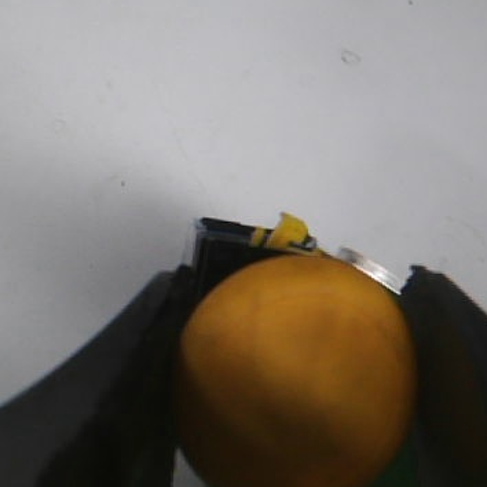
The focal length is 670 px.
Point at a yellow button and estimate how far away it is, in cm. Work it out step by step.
Location: (296, 384)
Opposite edges: (176, 384), (414, 384)
Size in pixels = 414 - 176 = 238 px
Physical size ~ 3.7 cm
Distance = focal length * physical size / size in pixels = 670 * 3.7 / 238 = 10.4 cm
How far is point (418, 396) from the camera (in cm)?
11.0
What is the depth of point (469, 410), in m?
0.090
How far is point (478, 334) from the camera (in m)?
0.097
